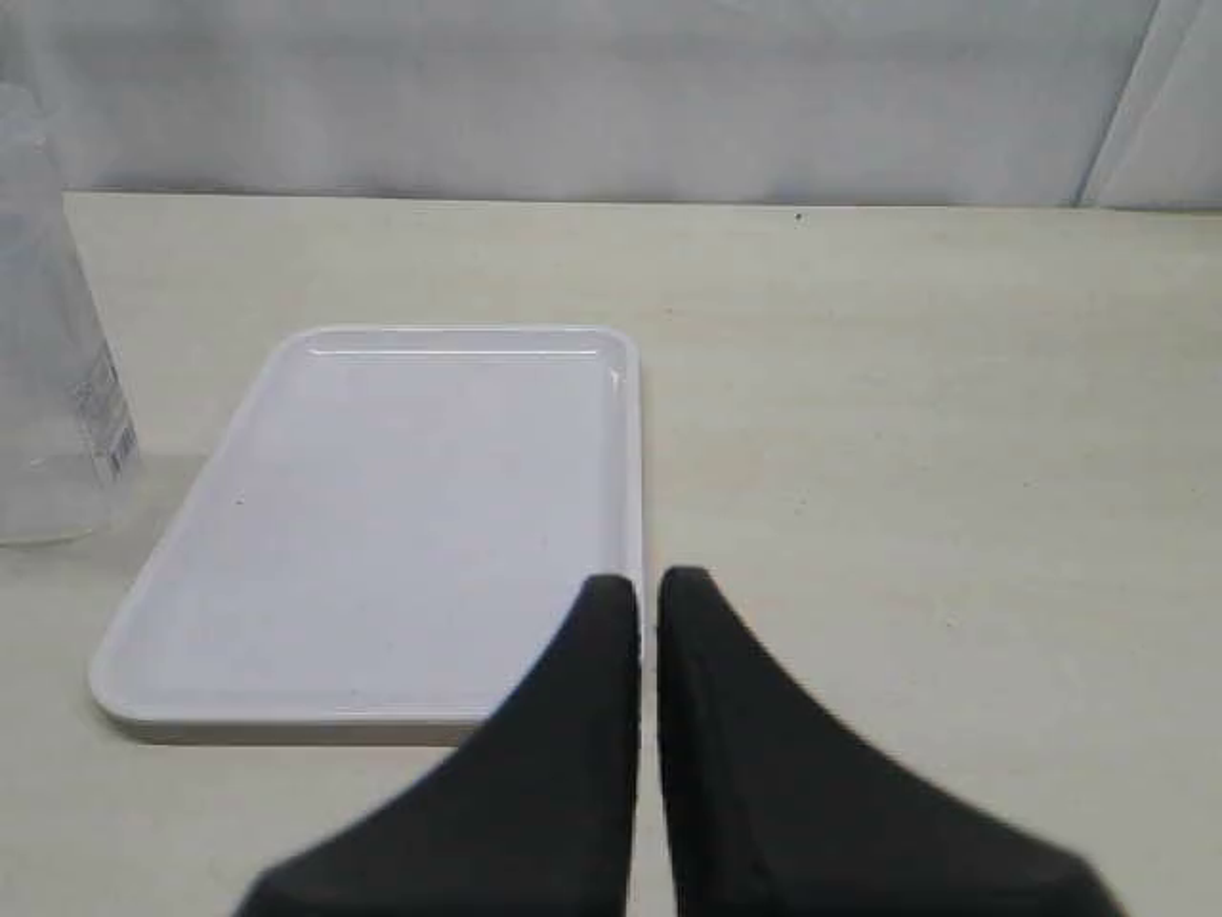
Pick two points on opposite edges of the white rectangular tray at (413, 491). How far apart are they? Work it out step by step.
Real span ≈ 18.8 cm
Opposite edges: (167, 533), (640, 533)
Span in the image = 640 - 167 = 473 px
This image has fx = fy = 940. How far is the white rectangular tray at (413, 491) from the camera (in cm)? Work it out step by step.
Distance = focal length * real span / span in the image = 940 * 18.8 / 473 = 37.4 cm
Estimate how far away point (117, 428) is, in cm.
38.2
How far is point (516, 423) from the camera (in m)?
0.446
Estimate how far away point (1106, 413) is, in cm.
46.3
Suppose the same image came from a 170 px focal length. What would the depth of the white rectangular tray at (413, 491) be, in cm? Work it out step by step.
Distance = focal length * real span / span in the image = 170 * 18.8 / 473 = 6.8 cm
